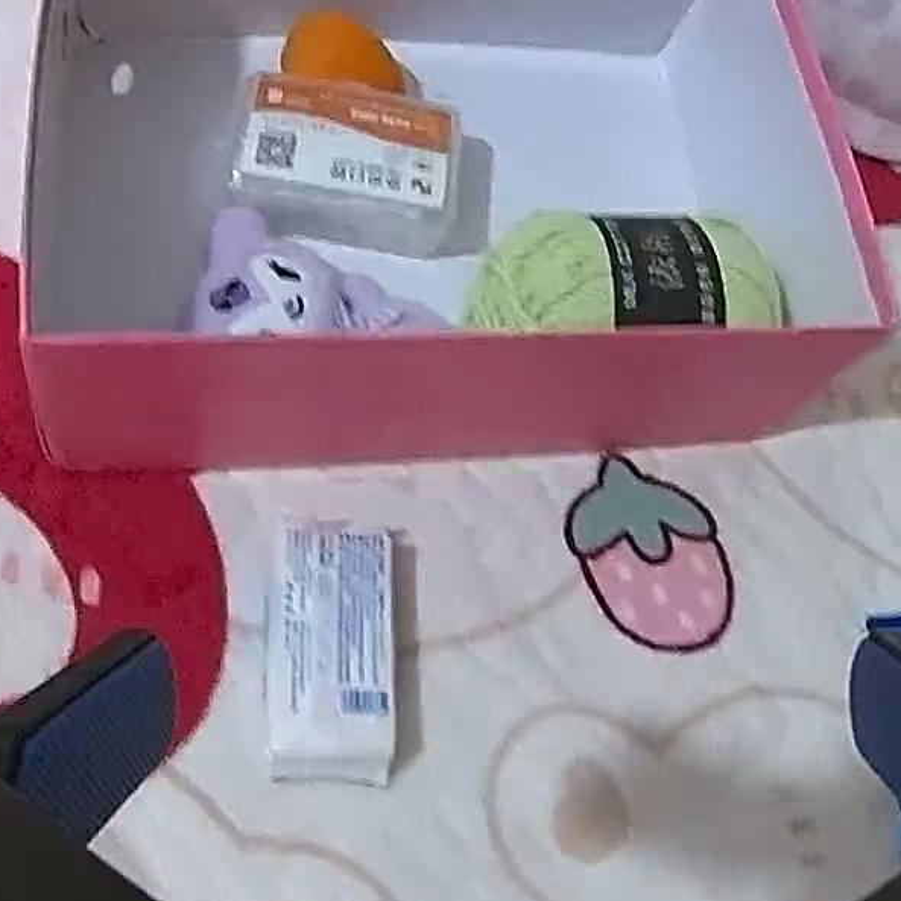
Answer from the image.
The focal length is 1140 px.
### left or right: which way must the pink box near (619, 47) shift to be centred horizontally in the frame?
Left

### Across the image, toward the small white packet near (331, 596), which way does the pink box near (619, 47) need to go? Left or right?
Left

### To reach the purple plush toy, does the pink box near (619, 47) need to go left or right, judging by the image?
Left

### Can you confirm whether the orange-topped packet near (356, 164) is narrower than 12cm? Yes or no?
Yes

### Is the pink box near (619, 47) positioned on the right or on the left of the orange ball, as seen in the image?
Right

